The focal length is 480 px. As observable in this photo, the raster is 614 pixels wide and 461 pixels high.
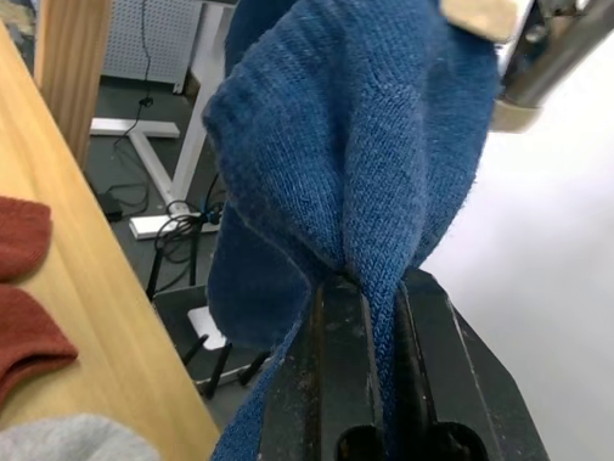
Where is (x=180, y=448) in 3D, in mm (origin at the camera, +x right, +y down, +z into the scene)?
(-59, 102, 226)

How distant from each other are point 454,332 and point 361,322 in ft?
0.05

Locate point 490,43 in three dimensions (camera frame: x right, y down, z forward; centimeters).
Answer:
(4.6, -4.7, 11.6)

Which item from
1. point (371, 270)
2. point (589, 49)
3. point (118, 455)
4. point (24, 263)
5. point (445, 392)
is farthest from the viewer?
point (24, 263)

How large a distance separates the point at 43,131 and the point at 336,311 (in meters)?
0.36

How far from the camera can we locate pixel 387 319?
8.0cm

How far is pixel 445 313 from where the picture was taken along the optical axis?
75 millimetres

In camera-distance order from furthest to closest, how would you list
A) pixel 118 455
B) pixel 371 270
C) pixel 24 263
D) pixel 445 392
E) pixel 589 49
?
pixel 24 263
pixel 118 455
pixel 589 49
pixel 371 270
pixel 445 392

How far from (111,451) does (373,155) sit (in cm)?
18.2

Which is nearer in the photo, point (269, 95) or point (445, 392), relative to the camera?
point (445, 392)

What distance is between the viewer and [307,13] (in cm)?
10.0

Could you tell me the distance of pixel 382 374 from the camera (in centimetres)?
7.6

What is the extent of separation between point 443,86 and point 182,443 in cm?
20.1

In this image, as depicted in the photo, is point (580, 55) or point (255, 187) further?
point (580, 55)

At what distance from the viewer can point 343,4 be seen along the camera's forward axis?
0.326ft

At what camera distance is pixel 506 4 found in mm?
115

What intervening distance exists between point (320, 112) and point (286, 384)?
57mm

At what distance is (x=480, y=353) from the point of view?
69 mm

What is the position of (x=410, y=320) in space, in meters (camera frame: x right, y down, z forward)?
(0.016, 0.014, 0.074)

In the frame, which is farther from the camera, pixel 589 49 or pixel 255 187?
pixel 589 49

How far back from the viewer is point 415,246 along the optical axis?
0.09 meters

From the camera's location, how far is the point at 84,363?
0.785 ft
